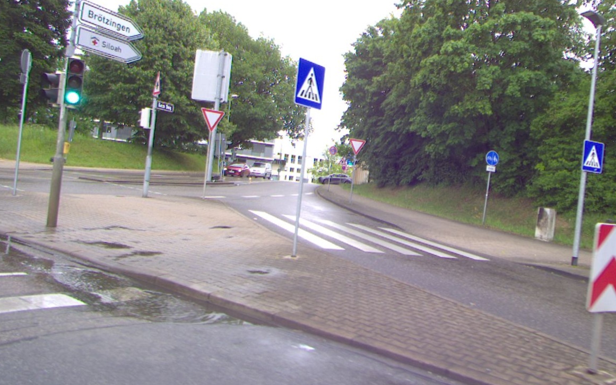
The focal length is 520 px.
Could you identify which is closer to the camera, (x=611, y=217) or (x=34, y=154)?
(x=611, y=217)

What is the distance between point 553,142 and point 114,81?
40.9 meters

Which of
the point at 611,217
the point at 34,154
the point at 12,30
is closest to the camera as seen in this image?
the point at 611,217

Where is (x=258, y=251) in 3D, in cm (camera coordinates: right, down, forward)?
(-88, 103, 981)

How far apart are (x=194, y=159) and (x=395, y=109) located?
30.0 m

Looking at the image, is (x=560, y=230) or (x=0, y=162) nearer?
(x=560, y=230)

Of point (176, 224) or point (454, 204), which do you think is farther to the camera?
point (454, 204)

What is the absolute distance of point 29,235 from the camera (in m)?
9.34

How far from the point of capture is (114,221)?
1192 centimetres

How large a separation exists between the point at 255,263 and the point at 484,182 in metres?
21.0

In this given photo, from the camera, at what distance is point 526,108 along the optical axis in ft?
72.9

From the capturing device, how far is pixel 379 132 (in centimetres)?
3536

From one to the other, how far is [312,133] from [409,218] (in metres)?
55.4

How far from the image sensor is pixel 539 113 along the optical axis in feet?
72.9

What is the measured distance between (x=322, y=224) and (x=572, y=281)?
7651 mm

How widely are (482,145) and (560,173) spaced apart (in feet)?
32.0

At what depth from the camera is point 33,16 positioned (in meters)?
45.7

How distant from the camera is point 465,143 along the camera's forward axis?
24.7 meters

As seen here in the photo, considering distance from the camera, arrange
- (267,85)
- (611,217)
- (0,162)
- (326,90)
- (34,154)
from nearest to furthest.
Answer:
(326,90), (611,217), (0,162), (34,154), (267,85)

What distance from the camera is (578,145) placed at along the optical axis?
20.1m

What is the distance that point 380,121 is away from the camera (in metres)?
37.1

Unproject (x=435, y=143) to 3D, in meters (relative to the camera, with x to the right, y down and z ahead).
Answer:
(7.15, -2.61, 28.59)

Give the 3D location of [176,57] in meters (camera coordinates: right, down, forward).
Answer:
(-11.75, -11.91, 49.74)
